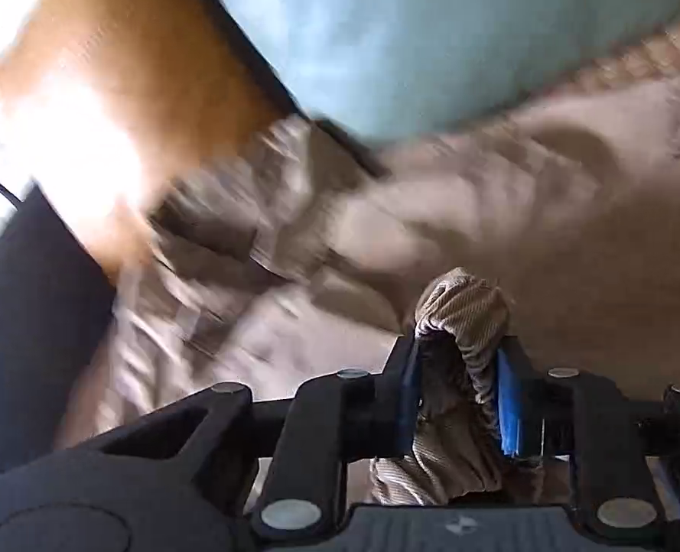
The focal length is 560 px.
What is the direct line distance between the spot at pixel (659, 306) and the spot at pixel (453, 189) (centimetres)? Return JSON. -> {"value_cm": 15.0}
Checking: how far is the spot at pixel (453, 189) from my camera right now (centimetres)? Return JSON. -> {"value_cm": 30.8}
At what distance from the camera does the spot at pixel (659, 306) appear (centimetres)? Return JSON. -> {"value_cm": 18.1}
